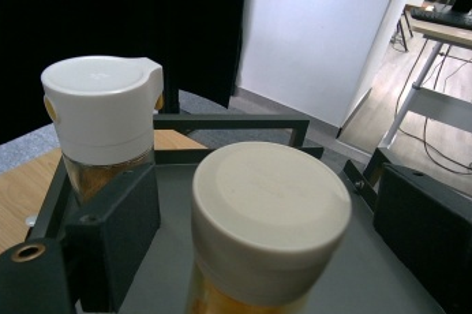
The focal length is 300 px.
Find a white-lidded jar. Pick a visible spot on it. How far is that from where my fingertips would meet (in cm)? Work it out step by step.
Where the fingertips would meet: at (264, 181), depth ≈ 11.2 cm
White-lidded jar: at (272, 205), depth ≈ 8.9 cm
Ahead = object depth − fingertip depth = 8.9 − 11.2 = -2.3 cm
Right of the fingertips ≈ 0.0 cm
Down from the fingertips ≈ 0.6 cm
Total distance = √(ahead² + right² + down²) = √((-2.3)² + 0.0² + 0.6²) = 2.4 cm
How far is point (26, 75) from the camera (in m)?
1.036
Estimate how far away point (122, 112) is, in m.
0.153
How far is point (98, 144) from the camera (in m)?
0.158
